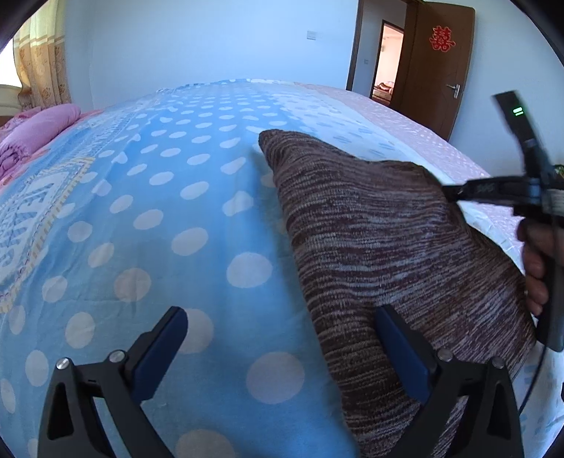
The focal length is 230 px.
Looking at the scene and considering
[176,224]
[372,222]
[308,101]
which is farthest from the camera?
[308,101]

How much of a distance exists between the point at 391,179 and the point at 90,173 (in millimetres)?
385

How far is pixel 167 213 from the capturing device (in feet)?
0.620

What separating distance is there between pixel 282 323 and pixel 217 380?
0.168 ft

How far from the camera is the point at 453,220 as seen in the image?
0.531 feet

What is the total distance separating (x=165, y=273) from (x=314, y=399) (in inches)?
4.99

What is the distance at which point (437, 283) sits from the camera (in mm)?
122

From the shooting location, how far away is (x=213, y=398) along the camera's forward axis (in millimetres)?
87

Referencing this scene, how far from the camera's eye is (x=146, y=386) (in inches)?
2.24

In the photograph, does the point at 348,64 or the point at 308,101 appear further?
the point at 348,64

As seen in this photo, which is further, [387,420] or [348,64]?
[348,64]

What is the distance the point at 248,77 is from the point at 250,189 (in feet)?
6.461

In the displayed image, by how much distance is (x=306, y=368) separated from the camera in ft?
0.343

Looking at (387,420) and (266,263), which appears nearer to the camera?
(387,420)

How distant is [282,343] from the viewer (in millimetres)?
115

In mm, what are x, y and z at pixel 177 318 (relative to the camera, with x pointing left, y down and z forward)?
(50, 43, 93)

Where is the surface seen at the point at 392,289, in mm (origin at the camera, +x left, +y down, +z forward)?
(-64, 34, 115)

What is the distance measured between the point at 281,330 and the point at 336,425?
6.5 cm

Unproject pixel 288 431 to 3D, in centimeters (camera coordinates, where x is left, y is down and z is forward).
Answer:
(-0.4, 10.0, 7.7)

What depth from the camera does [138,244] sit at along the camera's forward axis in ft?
0.525

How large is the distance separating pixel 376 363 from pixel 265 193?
17.3cm

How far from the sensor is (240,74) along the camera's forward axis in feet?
5.317

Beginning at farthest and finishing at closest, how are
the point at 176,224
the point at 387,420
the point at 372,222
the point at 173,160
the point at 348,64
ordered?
the point at 348,64 → the point at 173,160 → the point at 176,224 → the point at 372,222 → the point at 387,420
